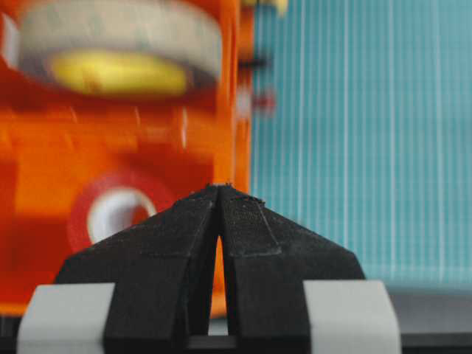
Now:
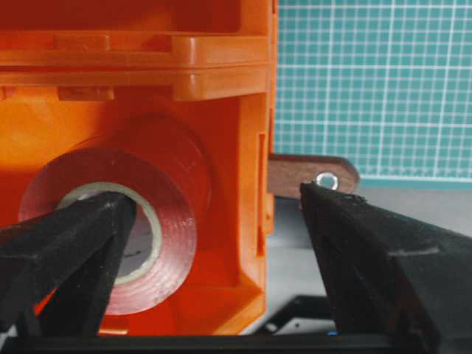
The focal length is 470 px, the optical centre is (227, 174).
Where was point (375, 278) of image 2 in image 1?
on the gripper
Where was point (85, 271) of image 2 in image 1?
on the gripper
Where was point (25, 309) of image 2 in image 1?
on the gripper
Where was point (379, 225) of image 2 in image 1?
on the gripper
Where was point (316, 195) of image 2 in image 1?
on the gripper
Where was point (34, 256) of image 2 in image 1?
on the gripper
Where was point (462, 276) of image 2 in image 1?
on the gripper
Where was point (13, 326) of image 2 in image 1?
on the gripper
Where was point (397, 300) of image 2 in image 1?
on the gripper
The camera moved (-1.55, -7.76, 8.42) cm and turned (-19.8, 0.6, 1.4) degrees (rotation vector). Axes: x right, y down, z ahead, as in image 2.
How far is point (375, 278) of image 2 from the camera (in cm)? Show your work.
Match in image 1: it moves with the camera, so can't triangulate
Estimated depth ≈ 10.3 cm
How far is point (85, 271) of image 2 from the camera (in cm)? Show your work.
Match in image 1: it moves with the camera, so can't triangulate
Estimated depth ≈ 13.4 cm
